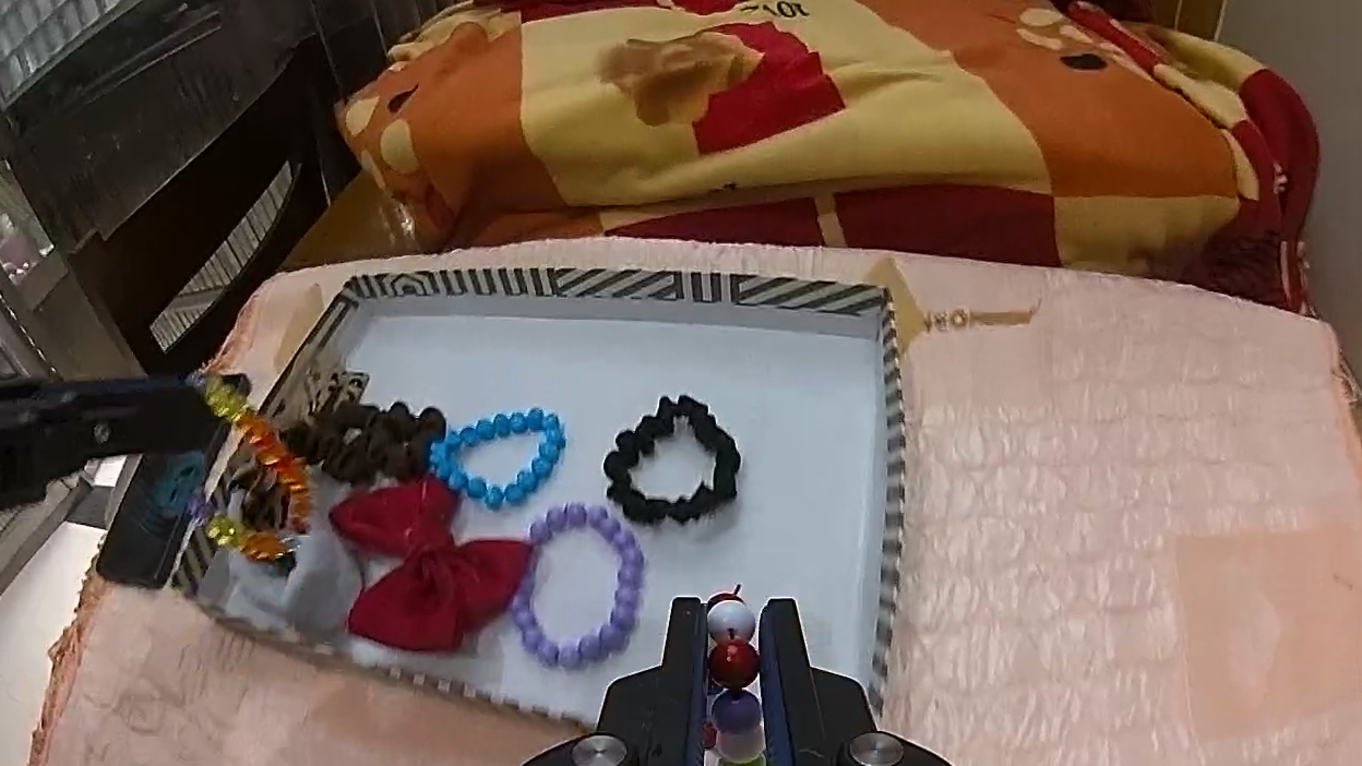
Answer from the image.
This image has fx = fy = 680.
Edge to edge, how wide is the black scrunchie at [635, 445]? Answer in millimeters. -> 58mm
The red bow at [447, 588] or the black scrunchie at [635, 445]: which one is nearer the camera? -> The red bow
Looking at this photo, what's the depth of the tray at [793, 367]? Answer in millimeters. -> 340mm
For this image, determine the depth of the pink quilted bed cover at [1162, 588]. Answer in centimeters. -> 25.3cm
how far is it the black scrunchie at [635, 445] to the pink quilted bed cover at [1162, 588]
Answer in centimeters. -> 25.5cm
